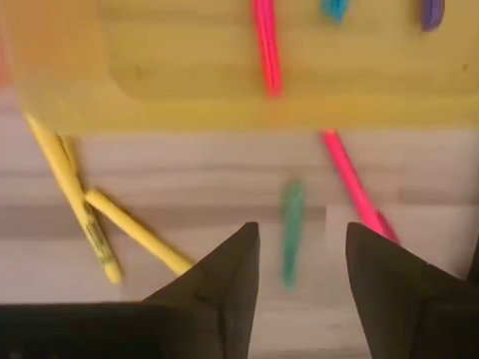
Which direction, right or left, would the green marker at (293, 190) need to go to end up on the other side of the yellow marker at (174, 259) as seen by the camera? left
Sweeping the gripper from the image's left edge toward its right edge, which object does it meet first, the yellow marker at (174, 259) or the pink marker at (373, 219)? the yellow marker
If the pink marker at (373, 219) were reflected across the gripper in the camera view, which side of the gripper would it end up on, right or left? left
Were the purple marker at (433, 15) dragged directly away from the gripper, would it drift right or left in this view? right
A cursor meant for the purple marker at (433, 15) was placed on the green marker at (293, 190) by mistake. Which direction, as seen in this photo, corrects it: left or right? right
